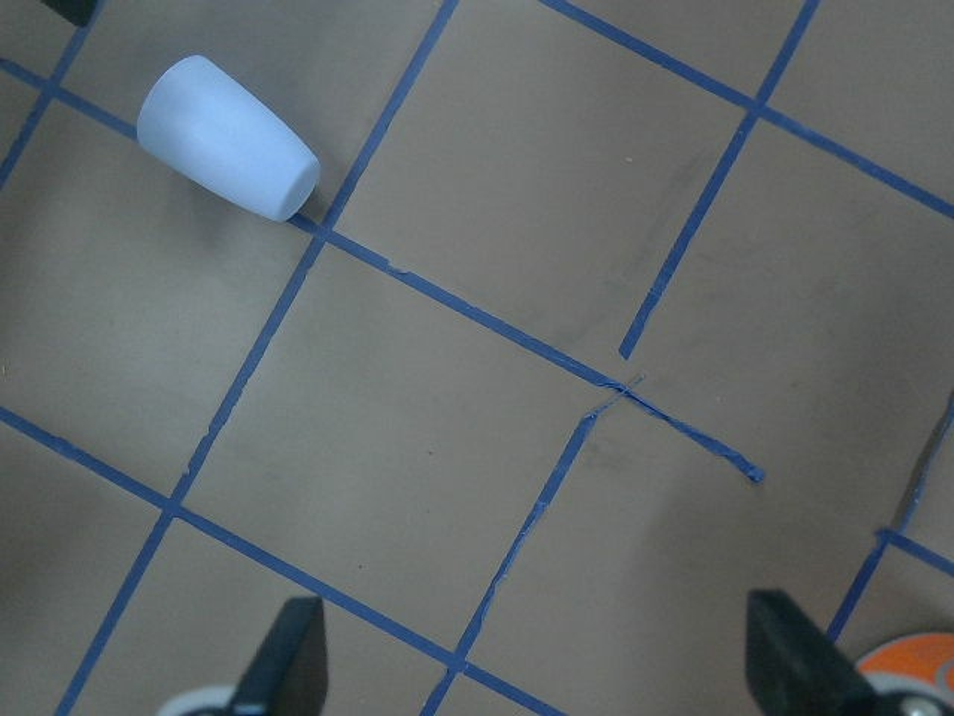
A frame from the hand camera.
**Question:** how much further forward from fingertips to the cup at (203, 123)
Answer in inches. Digits only.
**Answer:** 12.5

**Question:** sideways and vertical correction to aim the gripper at the cup at (203, 123), in inches? Digits only. Count right and down as positive.
**Answer:** -7.8, -7.2

